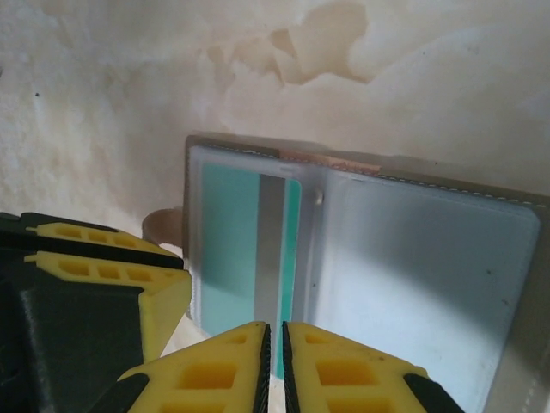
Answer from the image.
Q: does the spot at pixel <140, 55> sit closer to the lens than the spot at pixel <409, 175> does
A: nope
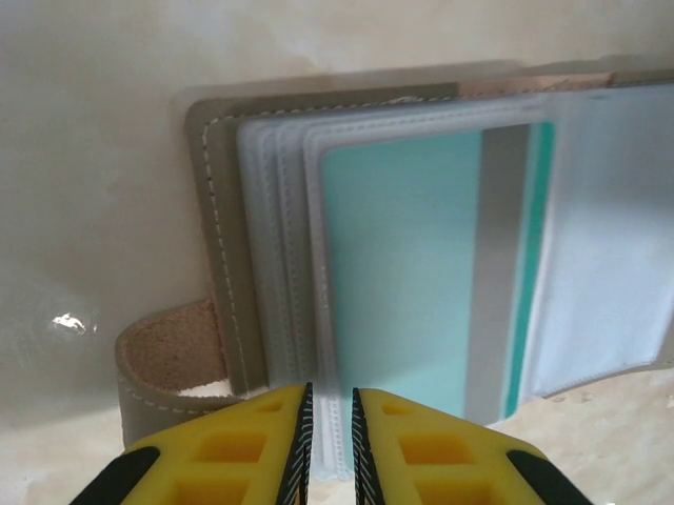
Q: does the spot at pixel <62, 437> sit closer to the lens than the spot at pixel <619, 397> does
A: yep
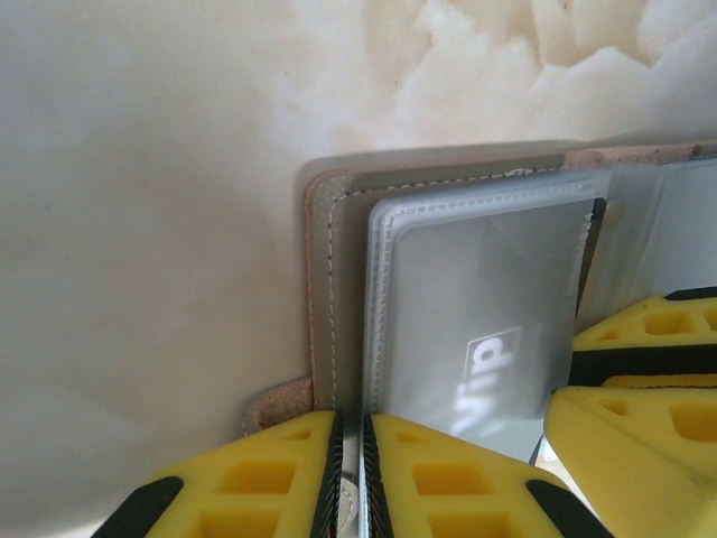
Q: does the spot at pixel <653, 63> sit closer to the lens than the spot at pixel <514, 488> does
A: nope
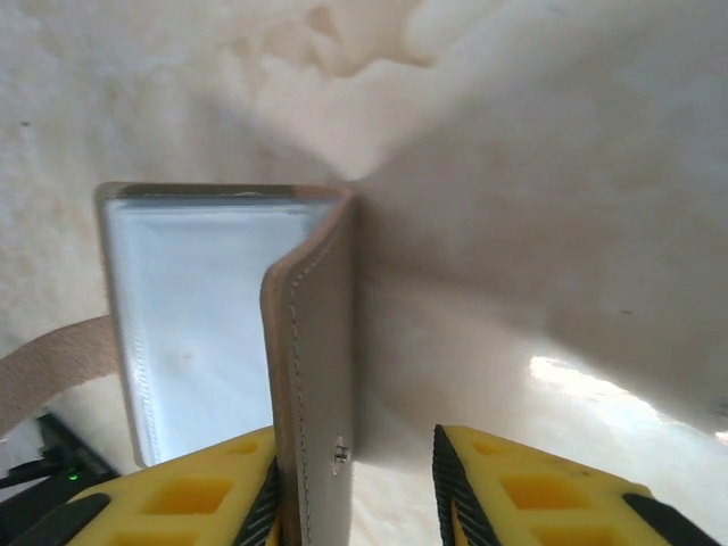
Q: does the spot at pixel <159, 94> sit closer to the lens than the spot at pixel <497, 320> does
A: nope
